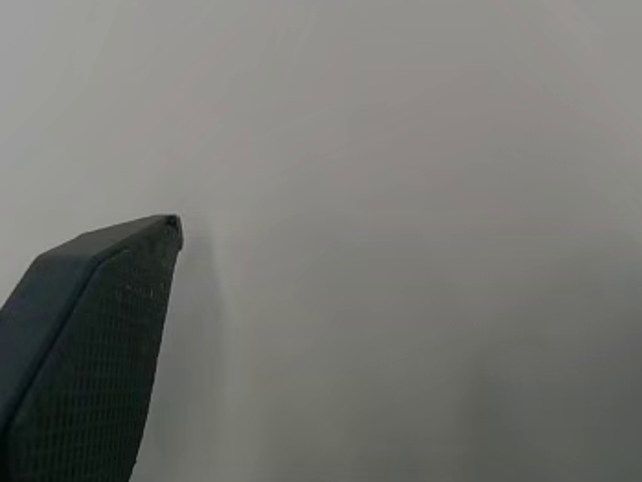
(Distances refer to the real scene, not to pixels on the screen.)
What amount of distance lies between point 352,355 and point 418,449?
0.050 ft

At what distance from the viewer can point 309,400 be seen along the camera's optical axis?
0.098m

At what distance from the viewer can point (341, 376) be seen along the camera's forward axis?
0.326ft

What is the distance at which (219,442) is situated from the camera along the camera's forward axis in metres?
0.096

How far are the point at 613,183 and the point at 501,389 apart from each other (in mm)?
38

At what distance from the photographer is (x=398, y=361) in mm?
100

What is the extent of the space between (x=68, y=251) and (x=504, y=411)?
5.6cm

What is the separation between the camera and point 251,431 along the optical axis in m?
0.097

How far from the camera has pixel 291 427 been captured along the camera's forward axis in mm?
96

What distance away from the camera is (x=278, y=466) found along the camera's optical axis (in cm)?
9.4

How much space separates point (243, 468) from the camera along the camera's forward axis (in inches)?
3.71

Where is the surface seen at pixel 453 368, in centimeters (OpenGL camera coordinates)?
(1.8, -1.7, -9.8)

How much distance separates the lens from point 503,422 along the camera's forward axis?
0.305 feet

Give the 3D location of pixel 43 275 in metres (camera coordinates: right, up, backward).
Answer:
(-0.027, -0.003, -0.073)

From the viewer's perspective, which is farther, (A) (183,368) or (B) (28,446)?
(A) (183,368)

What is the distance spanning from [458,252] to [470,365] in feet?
0.055

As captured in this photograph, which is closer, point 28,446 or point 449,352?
point 28,446

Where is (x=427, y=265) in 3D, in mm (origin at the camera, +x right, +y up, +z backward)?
(15, -3, -105)
